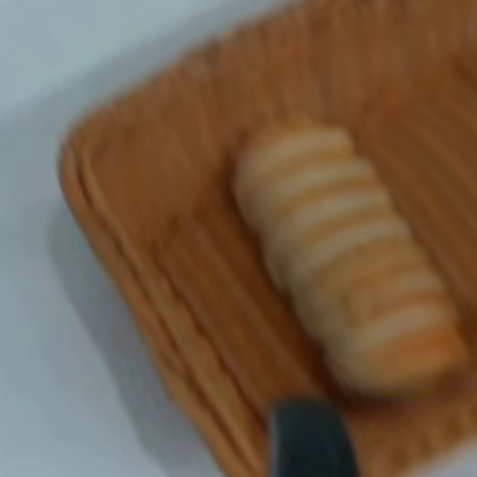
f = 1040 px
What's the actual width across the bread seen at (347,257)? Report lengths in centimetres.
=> 6.3
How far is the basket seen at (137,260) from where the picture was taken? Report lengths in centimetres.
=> 42.0
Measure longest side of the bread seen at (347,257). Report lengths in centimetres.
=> 14.1
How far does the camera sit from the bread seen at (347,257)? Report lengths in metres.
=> 0.461
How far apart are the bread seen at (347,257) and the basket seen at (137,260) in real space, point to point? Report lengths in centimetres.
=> 10.2
